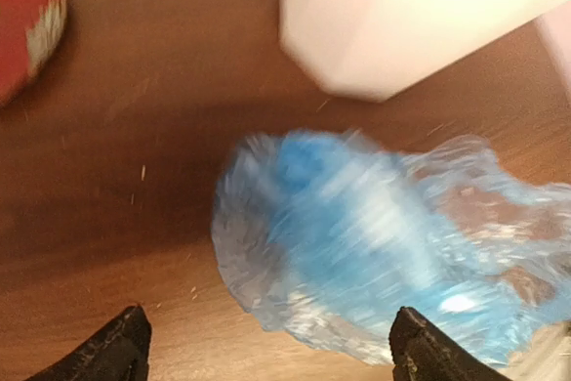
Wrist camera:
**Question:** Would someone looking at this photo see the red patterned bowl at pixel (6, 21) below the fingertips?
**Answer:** no

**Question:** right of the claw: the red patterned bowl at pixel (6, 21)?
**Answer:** no

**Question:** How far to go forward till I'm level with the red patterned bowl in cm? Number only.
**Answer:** 19.4

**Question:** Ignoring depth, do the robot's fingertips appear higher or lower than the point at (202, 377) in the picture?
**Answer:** higher

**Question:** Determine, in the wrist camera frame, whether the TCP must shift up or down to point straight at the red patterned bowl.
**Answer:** up

